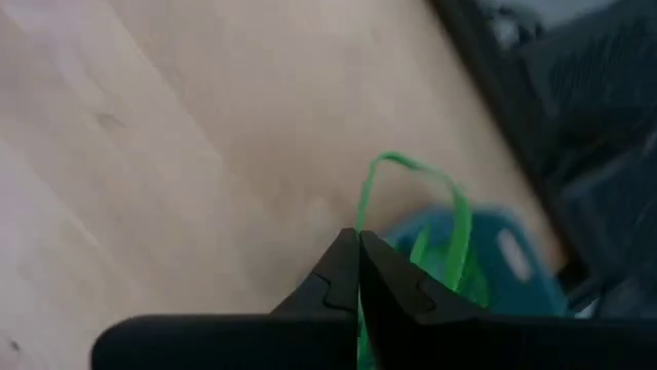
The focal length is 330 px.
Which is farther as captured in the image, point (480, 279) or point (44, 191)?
point (480, 279)

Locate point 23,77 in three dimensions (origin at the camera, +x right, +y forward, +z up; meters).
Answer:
(-0.172, 0.185, 0.061)

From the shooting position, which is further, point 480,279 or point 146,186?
point 480,279

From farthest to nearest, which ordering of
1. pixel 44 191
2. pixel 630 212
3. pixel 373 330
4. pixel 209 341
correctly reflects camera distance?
pixel 630 212 → pixel 44 191 → pixel 373 330 → pixel 209 341

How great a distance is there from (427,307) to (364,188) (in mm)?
160

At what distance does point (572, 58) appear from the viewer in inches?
8.41

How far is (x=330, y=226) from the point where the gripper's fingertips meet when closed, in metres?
0.114

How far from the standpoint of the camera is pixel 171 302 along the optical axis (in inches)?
8.51

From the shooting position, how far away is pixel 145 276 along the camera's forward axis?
211 millimetres

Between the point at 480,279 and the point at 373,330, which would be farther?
the point at 480,279

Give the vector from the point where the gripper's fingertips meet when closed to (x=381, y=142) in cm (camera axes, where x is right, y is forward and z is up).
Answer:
(2.2, 10.8, 4.7)

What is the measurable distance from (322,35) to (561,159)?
0.174m

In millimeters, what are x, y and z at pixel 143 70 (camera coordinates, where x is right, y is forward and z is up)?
(-109, 193, 68)

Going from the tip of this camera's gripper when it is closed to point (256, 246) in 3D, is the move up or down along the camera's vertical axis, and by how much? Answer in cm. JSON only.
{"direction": "down", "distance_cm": 2.0}

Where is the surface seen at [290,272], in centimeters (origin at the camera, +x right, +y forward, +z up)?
(-2.7, 22.3, -5.7)

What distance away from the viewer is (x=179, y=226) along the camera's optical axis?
209mm

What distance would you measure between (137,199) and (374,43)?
0.573ft

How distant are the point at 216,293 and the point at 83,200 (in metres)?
0.098

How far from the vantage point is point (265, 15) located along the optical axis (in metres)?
0.196

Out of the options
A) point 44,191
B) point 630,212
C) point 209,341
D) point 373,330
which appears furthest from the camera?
point 630,212

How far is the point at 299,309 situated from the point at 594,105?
0.833 ft

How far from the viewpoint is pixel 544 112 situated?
21.4 cm

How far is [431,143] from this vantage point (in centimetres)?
22.2

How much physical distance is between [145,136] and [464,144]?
202mm

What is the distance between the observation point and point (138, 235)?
207mm

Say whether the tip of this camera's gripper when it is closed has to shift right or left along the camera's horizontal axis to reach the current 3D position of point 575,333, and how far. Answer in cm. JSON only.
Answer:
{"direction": "right", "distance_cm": 1.6}

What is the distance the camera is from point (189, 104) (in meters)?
0.199
